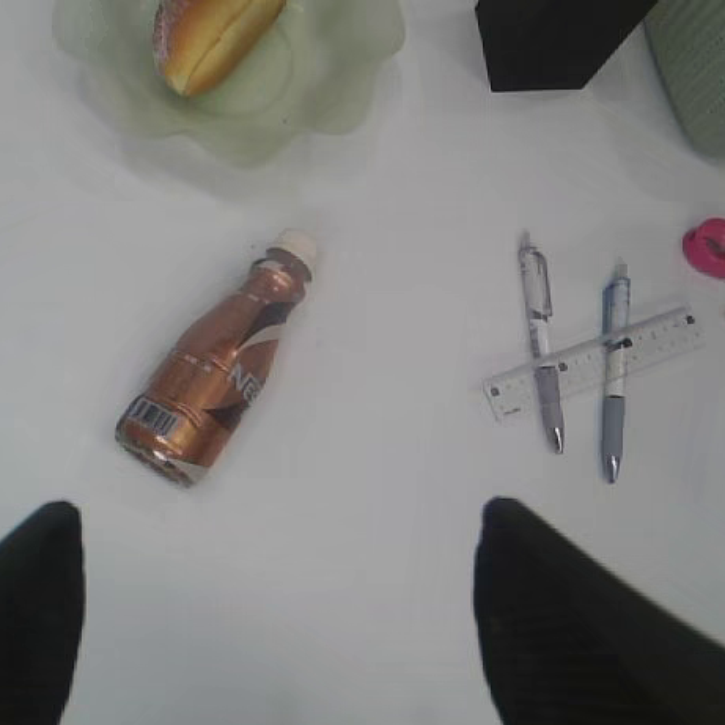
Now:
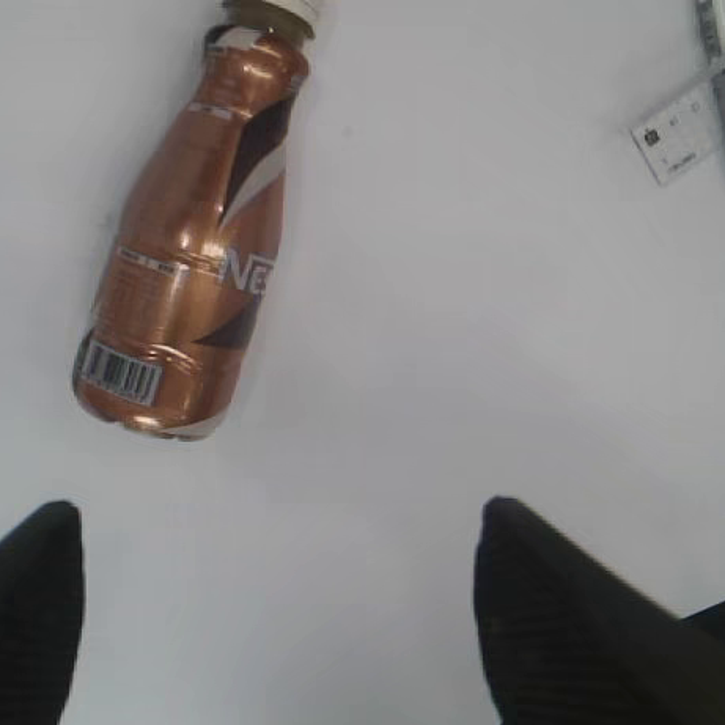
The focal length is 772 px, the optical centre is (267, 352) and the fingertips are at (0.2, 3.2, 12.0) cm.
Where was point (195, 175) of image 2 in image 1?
[231, 322]
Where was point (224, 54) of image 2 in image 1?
[261, 271]
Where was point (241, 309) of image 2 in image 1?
[235, 403]
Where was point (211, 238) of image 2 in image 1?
[230, 354]
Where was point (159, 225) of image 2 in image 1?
[203, 342]
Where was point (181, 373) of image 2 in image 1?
[191, 425]
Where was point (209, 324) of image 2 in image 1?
[216, 403]
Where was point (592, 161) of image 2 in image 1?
[459, 397]
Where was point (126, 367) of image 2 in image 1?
[159, 413]
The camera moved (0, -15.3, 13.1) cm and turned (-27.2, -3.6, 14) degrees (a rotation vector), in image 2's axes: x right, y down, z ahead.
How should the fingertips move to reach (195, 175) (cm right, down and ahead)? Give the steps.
In image 1: (231, 322)
Lens distortion: small
Corrected for the turn = (231, 322) rotated by (27.2, 3.6, -14) degrees = (222, -74)
Disparity in y = -74 - 175 = -249 px
Pixels from centre = -74 - 352 = -426 px
Depth = (focal length * move down - pixels from centre * move ahead) / disparity = (772 * (-15.3) - (-426) * 13.1) / (-249) = (-11811.6 - (-5580.6)) / (-249) = -6231 / (-249) = 25.0 cm
Right of the camera = (x - centre x) * depth / focal length = (195 - 267) * 25.0 / 772 = -2.3 cm
Down from the camera = (y - centre y) * depth / focal length = (175 - 352) * 25.0 / 772 = -5.7 cm
Offset = (right, down, depth) - fingertips = (-2.3, -5.7, 25.0) - (0.2, 3.2, 12.0) = (-2.5, -8.9, 13.0) cm
Is that point where the fingertips would close? no
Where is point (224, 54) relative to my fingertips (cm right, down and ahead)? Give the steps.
In image 1: (261, 271)
Lens distortion: small
Corrected for the turn = (261, 271) rotated by (27.2, 3.6, -14) degrees = (239, -151)
Disparity in y = -151 - 54 = -205 px
Pixels from centre = -151 - 352 = -503 px
Depth = (focal length * move down - pixels from centre * move ahead) / disparity = (772 * (-15.3) - (-503) * 13.1) / (-205) = (-11811.6 - (-6589.3)) / (-205) = -5222.3 / (-205) = 25.5 cm
Right of the camera = (x - centre x) * depth / focal length = (224 - 267) * 25.5 / 772 = -1.4 cm
Down from the camera = (y - centre y) * depth / focal length = (54 - 352) * 25.5 / 772 = -9.8 cm
Offset = (right, down, depth) - fingertips = (-1.4, -9.8, 25.5) - (0.2, 3.2, 12.0) = (-1.6, -13.0, 13.5) cm
Is that point where the fingertips would close? no
